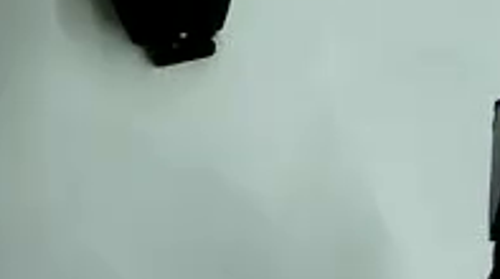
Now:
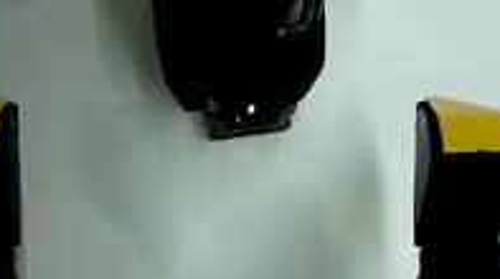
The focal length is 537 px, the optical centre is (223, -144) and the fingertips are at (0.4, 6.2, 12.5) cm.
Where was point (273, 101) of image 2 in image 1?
[201, 25]
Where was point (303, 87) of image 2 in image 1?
[221, 15]
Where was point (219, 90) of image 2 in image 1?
[160, 19]
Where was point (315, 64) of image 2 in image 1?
out of view
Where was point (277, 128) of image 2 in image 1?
[207, 52]
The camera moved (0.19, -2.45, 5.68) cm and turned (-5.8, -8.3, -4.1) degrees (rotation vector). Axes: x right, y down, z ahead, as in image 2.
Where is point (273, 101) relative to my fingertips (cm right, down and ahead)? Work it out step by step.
Same point in image 1: (201, 25)
Lens distortion: too large to triangulate
Depth ≈ 13.2 cm
Right of the camera ≈ 1.4 cm
Down from the camera ≈ 6.5 cm
Offset = (right, down, depth) - fingertips = (1.4, 6.5, 13.2) - (0.4, 6.2, 12.5) = (1.0, 0.3, 0.7) cm
Is that point where the fingertips would close? maybe
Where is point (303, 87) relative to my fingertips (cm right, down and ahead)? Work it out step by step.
Same point in image 1: (221, 15)
Lens distortion: too large to triangulate
Depth ≈ 13.2 cm
Right of the camera ≈ 2.1 cm
Down from the camera ≈ 6.1 cm
Offset = (right, down, depth) - fingertips = (2.1, 6.1, 13.2) - (0.4, 6.2, 12.5) = (1.7, -0.1, 0.7) cm
Is that point where the fingertips would close? maybe
